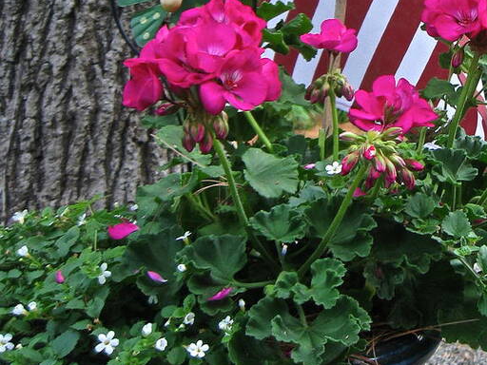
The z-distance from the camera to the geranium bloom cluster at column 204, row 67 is 0.731 metres.
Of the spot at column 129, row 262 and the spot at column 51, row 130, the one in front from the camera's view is the spot at column 129, row 262.
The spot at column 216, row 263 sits 0.787 metres from the camera.
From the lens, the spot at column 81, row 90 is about 1.092 metres away.
